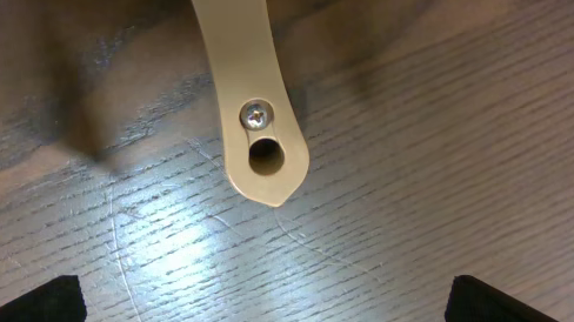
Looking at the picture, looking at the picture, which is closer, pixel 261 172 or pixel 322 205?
pixel 261 172

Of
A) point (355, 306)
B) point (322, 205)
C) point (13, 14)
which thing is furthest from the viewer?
point (355, 306)

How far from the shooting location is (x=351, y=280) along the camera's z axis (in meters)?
0.154

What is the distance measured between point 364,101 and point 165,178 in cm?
6.9

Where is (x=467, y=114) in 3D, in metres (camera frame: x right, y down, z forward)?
(0.061, -0.016, 0.134)

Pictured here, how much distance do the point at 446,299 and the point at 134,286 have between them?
0.130 m

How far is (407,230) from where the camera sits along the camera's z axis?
15.0cm

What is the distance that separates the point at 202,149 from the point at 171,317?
0.071 m

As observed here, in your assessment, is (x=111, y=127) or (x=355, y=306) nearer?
(x=111, y=127)

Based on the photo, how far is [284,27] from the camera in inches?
4.40

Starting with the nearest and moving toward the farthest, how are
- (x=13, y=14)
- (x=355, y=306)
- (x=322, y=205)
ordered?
(x=13, y=14), (x=322, y=205), (x=355, y=306)

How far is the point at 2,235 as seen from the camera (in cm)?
11.9

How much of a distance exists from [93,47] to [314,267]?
0.352 ft

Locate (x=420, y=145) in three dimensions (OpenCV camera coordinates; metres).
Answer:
(0.046, -0.005, 0.136)

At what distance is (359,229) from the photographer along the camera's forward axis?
0.145 metres

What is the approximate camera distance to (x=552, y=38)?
0.130 metres

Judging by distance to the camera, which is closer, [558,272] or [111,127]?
[111,127]

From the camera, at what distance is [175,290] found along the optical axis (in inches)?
5.52

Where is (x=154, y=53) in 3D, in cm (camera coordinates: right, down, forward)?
(-3.8, -3.1, 10.7)

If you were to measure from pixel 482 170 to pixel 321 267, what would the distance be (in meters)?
0.070

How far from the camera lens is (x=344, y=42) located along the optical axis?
117 millimetres

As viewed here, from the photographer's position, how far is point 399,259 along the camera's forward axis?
0.507 ft

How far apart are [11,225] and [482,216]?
6.73 inches
